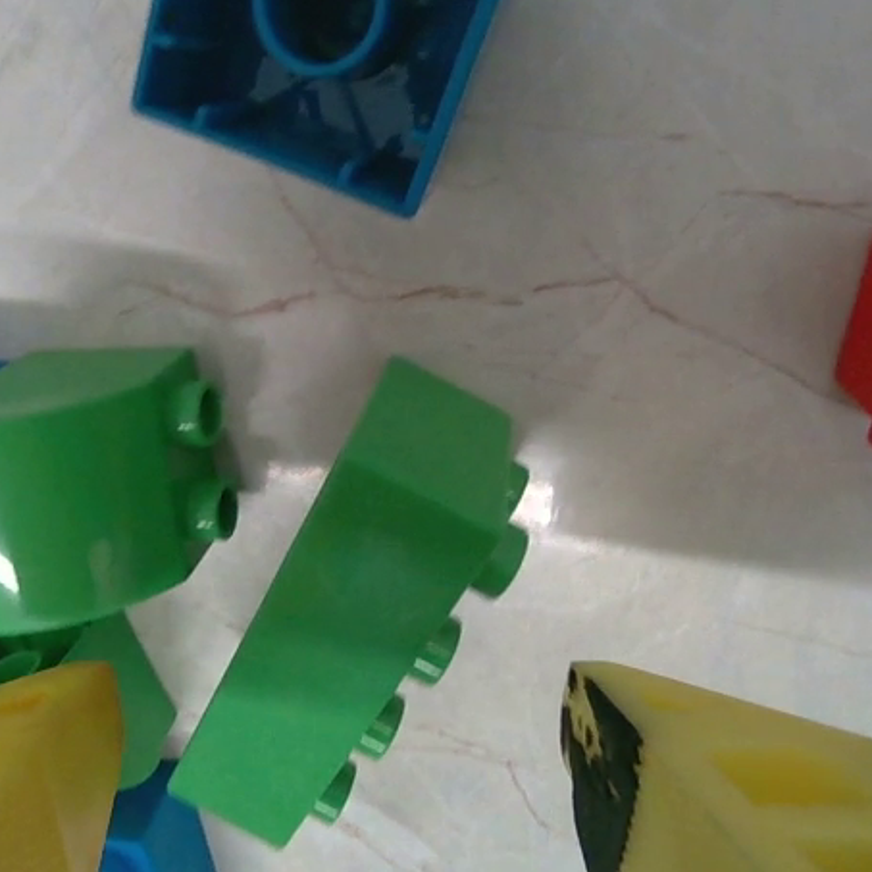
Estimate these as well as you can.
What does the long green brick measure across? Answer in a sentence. The real-world width of the long green brick is close to 0.8 inches.
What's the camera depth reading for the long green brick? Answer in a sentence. The photo places the long green brick at a depth of 3.5 inches.
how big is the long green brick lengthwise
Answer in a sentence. The span of the long green brick along its longest direction is 2.8 inches.
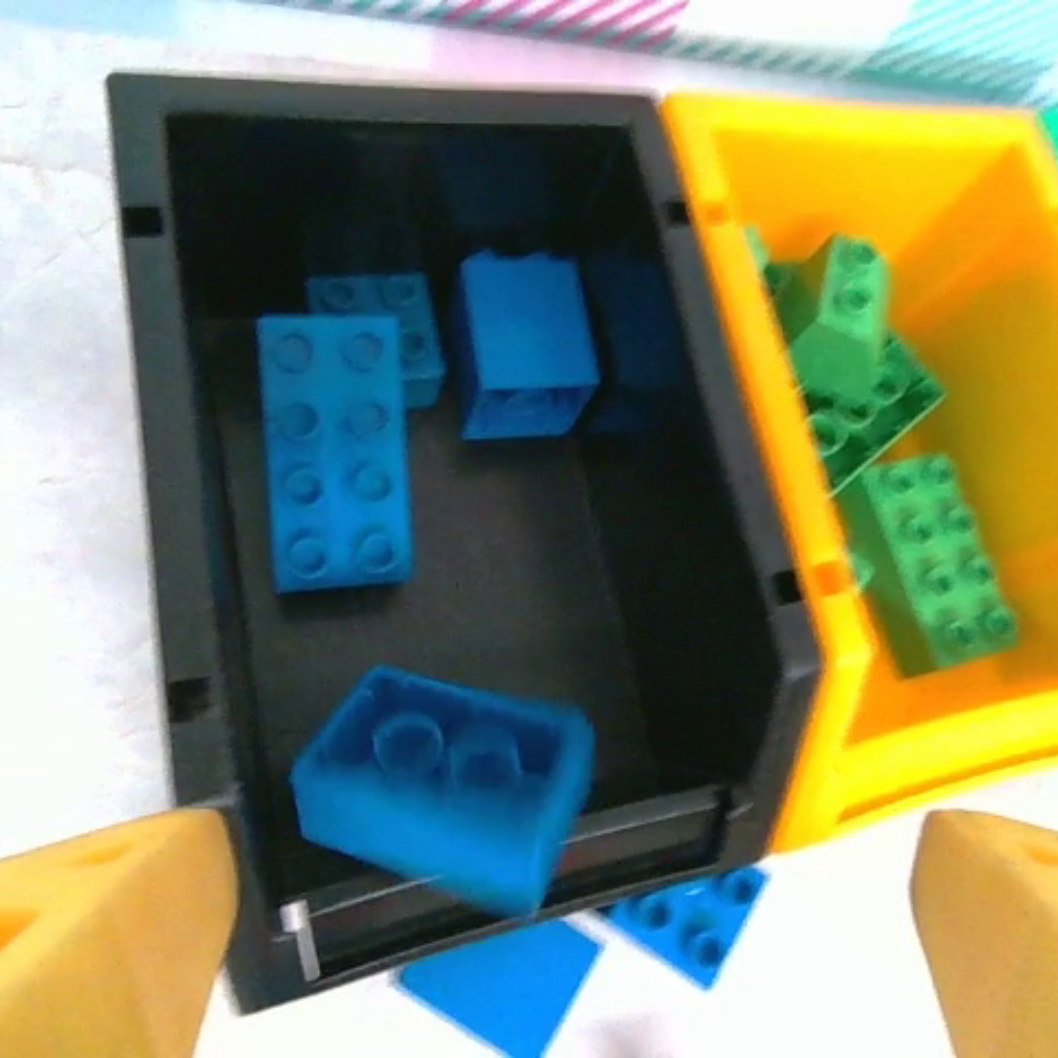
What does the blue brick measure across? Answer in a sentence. The real-world width of the blue brick is close to 2.0 inches.
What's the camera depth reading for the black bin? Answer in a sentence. The photo places the black bin at a depth of 6.0 inches.
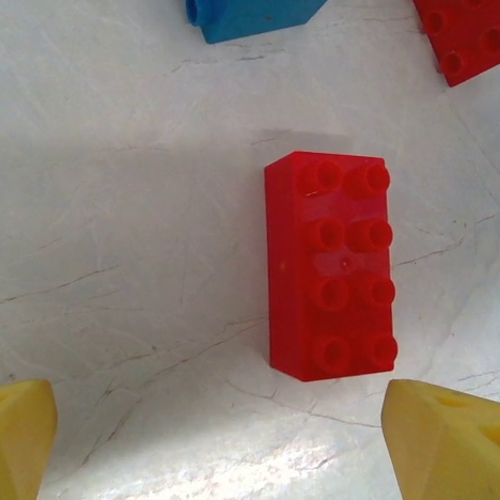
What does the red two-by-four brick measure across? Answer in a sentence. The real-world width of the red two-by-four brick is close to 1.4 inches.
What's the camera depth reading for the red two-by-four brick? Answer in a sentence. The photo places the red two-by-four brick at a depth of 4.6 inches.
